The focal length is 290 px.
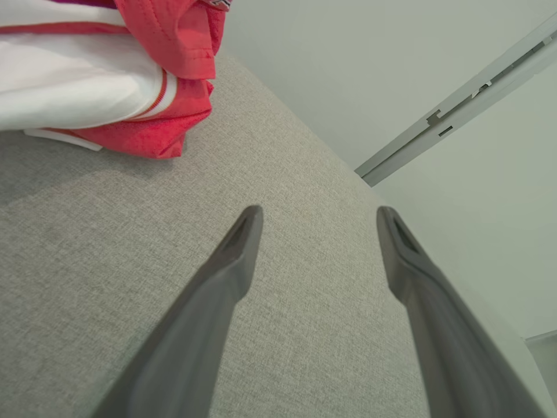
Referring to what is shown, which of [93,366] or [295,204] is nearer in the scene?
[93,366]

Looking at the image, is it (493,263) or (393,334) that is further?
(493,263)

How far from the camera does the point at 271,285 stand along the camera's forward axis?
218 millimetres

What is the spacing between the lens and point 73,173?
0.177 m

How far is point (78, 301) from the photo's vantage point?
15.0 centimetres

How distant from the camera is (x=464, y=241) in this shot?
0.796 m

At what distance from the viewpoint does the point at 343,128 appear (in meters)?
0.689

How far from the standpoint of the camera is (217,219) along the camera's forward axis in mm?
220

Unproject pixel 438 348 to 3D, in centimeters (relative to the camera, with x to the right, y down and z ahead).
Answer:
(3.5, 3.1, 5.9)

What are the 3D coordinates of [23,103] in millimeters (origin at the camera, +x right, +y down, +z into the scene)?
(-100, -42, 117)

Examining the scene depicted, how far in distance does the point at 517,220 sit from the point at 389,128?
18.15 inches

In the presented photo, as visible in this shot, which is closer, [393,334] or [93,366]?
[93,366]

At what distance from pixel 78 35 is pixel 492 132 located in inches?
29.75

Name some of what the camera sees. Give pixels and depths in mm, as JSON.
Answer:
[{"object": "garment", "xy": [79, 76], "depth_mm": 147}]

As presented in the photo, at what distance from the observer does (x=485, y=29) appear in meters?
0.489

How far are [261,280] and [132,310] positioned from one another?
0.281ft

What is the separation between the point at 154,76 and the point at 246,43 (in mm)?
550

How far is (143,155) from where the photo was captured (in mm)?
187
